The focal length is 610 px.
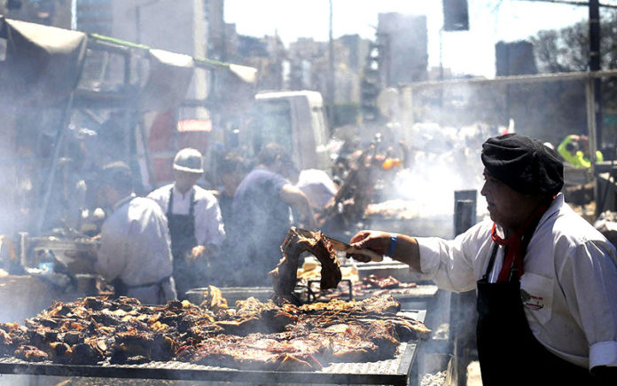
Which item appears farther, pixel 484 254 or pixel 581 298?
pixel 484 254

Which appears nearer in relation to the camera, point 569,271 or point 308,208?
point 569,271

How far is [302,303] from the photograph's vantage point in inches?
202

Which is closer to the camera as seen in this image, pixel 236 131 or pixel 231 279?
pixel 231 279

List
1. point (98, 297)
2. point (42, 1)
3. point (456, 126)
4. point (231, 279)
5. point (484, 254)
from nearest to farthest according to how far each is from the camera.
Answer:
1. point (484, 254)
2. point (98, 297)
3. point (231, 279)
4. point (42, 1)
5. point (456, 126)

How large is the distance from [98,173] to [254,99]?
6.46 meters

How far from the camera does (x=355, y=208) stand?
435 inches

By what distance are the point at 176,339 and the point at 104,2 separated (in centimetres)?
1408

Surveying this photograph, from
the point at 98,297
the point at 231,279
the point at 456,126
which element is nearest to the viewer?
the point at 98,297

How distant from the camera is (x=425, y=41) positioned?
1152 inches

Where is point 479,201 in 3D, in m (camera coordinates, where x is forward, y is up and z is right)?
(12.15, -0.18, 3.43)

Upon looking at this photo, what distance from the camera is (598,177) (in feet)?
39.3

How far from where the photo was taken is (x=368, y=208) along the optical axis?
12.3m

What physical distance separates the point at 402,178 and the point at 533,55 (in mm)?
12248

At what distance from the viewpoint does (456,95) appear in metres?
28.7

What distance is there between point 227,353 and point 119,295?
9.25ft

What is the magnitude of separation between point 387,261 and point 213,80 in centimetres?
585

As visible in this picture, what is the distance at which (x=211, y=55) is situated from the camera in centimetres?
2142

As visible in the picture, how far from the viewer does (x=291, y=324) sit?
4.13 meters

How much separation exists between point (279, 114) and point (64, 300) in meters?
8.60

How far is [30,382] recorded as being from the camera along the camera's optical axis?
5.45 metres

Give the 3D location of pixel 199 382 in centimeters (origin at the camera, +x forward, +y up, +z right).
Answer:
(532, -167, -95)

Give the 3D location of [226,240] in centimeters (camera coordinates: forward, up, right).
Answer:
(750, -59, -102)
